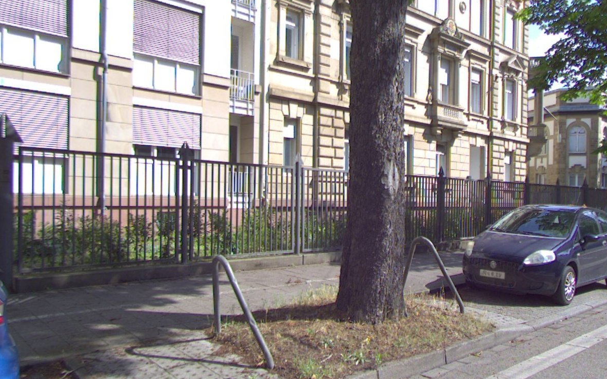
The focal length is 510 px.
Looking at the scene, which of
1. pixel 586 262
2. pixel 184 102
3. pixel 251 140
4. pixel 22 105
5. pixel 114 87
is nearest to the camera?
pixel 586 262

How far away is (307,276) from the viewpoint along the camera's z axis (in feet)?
28.9

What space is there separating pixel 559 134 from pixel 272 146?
2904cm

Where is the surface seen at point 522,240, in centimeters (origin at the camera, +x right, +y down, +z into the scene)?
(340, 76, 781)

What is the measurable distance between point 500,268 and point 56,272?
6563mm

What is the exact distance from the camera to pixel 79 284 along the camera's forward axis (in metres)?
7.51

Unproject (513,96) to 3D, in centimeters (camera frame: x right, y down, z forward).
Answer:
(1187, -507, 2846)

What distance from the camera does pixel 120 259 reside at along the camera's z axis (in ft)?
32.1

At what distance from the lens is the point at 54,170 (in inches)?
512

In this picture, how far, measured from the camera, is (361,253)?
17.7 ft

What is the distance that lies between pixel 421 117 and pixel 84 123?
562 inches

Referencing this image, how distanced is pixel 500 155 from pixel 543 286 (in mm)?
21018

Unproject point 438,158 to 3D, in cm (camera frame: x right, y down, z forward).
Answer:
(643, -143, 2404)

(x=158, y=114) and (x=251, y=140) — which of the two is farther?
(x=251, y=140)

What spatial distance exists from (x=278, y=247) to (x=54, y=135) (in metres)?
6.60

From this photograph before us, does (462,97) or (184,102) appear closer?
(184,102)

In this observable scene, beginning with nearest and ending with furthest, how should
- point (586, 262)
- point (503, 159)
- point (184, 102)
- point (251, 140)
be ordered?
point (586, 262) < point (184, 102) < point (251, 140) < point (503, 159)

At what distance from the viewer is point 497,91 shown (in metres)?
26.8

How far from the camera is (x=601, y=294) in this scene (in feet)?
27.5

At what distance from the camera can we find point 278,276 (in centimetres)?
866

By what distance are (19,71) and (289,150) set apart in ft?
29.8

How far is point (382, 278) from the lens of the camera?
342 inches

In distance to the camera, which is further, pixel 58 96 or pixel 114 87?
pixel 114 87
